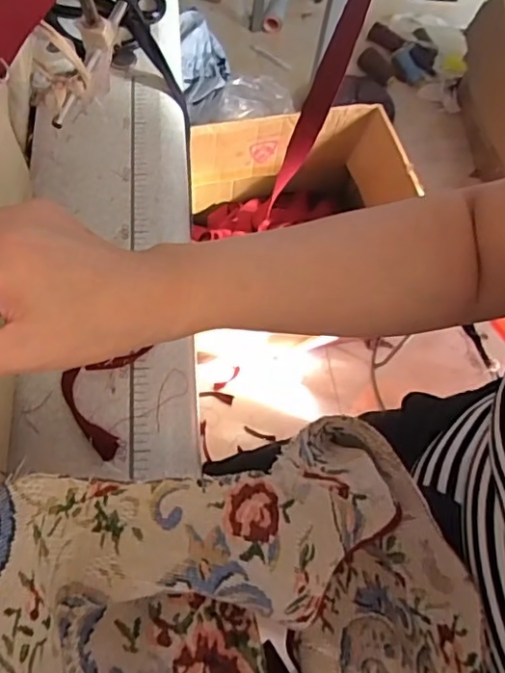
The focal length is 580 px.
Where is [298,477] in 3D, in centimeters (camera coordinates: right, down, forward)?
(2.6, 8.2, 36.3)

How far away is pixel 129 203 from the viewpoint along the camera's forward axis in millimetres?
405

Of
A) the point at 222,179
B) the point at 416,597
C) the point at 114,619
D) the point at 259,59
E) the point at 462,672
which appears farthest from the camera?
the point at 259,59

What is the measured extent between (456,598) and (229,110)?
1.036m

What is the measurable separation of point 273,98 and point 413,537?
0.999 metres

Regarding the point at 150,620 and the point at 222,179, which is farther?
the point at 222,179

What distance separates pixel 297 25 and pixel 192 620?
1408 mm

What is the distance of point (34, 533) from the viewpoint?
0.253 meters

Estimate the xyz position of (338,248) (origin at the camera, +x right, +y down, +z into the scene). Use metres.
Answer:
(0.044, -0.048, 0.307)

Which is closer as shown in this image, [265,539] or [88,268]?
[88,268]

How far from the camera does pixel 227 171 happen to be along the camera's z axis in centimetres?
101.0

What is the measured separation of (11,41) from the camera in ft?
0.935

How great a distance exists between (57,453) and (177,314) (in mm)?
134

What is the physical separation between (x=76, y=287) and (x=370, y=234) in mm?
166

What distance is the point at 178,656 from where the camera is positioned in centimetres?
30.9

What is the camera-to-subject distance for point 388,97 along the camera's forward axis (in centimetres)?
133.9

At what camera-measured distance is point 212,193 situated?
41.64 inches

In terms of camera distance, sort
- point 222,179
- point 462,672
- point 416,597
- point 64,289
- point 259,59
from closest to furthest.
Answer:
point 64,289 → point 462,672 → point 416,597 → point 222,179 → point 259,59

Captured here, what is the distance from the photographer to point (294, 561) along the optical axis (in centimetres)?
33.7

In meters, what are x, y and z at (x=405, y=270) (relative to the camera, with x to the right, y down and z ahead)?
(0.083, -0.039, 0.325)

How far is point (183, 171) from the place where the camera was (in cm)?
43.0

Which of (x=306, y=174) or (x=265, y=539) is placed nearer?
(x=265, y=539)

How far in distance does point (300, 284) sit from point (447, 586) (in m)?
0.200
